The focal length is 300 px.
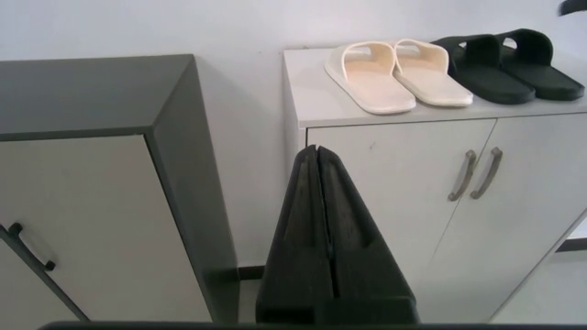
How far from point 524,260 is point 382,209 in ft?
1.012

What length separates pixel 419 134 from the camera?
1.062ft

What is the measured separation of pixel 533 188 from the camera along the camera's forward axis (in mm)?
390

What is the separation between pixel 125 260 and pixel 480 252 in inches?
20.90

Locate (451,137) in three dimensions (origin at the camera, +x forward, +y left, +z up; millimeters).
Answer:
(329, -176, 36)

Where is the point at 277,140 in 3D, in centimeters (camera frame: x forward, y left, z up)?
(55.8, 2.8, 5.4)

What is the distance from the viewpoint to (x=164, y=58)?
1.458 feet

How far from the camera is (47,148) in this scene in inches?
11.65

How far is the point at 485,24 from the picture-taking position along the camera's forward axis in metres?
0.467

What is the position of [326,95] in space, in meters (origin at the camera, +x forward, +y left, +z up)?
(0.344, -0.039, 0.085)

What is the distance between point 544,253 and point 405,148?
0.367m

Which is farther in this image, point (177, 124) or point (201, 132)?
point (201, 132)

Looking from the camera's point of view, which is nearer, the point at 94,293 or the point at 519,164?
the point at 519,164

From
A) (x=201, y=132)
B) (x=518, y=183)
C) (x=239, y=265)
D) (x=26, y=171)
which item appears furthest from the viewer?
(x=239, y=265)

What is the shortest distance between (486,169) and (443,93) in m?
0.121

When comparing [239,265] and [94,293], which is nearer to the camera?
[94,293]

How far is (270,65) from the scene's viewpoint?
47.6cm

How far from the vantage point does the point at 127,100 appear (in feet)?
1.117

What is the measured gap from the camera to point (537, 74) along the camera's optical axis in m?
0.359

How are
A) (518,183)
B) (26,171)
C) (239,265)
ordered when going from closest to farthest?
(26,171) → (518,183) → (239,265)

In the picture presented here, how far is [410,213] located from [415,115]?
14.8cm

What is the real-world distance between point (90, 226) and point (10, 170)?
100 millimetres

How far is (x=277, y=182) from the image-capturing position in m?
0.618
